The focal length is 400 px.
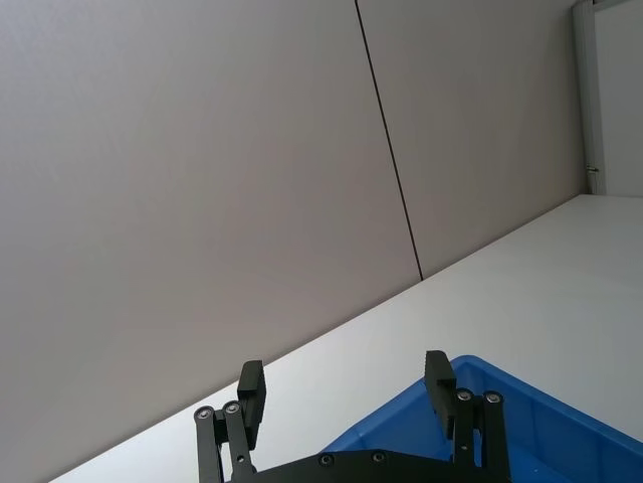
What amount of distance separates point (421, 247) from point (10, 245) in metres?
0.535

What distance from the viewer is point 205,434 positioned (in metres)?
0.149

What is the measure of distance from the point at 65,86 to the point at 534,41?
701 millimetres

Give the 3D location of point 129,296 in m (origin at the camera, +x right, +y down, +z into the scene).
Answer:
(-0.220, 0.069, 0.447)

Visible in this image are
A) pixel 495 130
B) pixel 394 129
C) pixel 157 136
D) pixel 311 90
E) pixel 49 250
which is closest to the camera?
pixel 49 250

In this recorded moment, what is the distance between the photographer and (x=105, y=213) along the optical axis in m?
0.428

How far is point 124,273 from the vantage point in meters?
0.442

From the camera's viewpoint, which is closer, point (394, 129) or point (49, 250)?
point (49, 250)

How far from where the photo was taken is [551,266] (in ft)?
1.918

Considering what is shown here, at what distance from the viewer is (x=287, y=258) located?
53.4 centimetres

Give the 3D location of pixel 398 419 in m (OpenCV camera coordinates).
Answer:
(0.059, 0.143, 0.308)

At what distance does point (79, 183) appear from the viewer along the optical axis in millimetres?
416

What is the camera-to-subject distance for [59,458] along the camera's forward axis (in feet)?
1.419

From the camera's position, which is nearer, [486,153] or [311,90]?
[311,90]

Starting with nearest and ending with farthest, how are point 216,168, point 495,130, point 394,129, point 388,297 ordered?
point 216,168 → point 394,129 → point 388,297 → point 495,130

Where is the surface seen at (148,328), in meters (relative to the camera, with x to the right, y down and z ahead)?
(-0.204, 0.108, 0.460)

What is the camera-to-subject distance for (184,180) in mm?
464

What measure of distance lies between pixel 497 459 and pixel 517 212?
68.1 cm

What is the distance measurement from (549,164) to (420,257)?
32.7 centimetres

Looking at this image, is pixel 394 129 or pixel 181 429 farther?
pixel 394 129

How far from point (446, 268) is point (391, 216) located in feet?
0.497

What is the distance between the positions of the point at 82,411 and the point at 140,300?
136 millimetres

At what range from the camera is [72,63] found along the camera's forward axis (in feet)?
1.334
